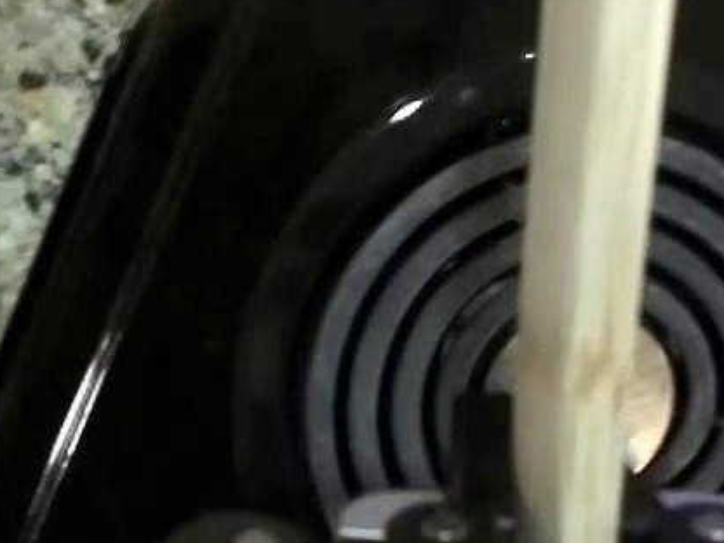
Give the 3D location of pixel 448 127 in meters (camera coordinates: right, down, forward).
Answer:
(0.022, -0.037, 0.335)

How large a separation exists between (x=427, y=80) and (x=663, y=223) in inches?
2.91

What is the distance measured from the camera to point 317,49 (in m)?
0.330

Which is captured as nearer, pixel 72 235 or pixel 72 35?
pixel 72 235

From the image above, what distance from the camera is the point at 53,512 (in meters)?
0.335

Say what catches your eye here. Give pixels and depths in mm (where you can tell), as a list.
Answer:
- black stove (214,162): 329 mm
- cooking stick (601,75)

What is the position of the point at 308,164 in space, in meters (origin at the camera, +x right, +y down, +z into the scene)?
(-0.014, -0.028, 0.335)

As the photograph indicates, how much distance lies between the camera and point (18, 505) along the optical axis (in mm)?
331

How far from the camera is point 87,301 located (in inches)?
12.90

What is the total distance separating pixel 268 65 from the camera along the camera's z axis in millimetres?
329

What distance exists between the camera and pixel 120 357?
33.3 cm

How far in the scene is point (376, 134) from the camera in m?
0.334

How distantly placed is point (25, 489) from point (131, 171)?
0.089m

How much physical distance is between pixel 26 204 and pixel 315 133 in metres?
0.098

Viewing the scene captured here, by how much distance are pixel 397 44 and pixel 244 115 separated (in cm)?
4.4

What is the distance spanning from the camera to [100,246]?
0.326 m
